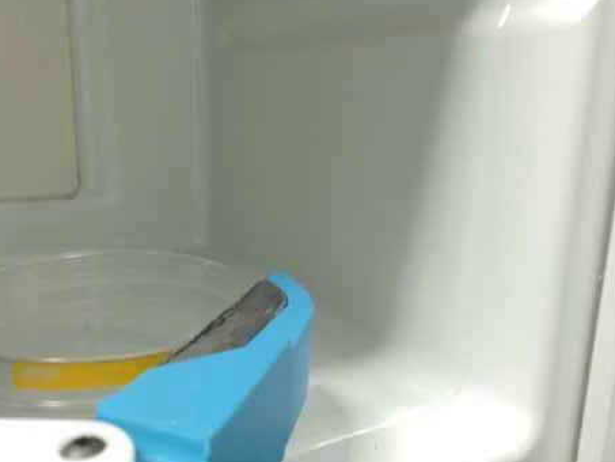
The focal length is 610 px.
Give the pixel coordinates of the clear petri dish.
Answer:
[75,306]

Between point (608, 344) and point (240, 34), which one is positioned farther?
point (240, 34)

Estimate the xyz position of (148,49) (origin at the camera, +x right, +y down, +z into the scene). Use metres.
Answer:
(-0.096, -0.110, 0.367)

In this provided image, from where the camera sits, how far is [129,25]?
0.36 m

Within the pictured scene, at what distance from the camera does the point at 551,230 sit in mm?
188

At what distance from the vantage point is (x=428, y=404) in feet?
0.71

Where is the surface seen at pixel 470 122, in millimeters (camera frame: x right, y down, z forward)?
(55, -37, 212)

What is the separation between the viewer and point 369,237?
26.6 centimetres

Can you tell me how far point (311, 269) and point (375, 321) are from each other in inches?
2.21

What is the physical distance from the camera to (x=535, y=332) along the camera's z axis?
0.20 m

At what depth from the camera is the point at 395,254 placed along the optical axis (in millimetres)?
251

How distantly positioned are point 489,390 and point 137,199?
10.04 inches

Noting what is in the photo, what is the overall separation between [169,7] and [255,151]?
4.15 inches

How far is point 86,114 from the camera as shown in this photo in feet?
1.16

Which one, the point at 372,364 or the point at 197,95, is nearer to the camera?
the point at 372,364

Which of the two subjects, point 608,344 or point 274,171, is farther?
point 274,171

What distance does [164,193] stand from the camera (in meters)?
0.40

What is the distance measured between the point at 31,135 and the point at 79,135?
26mm
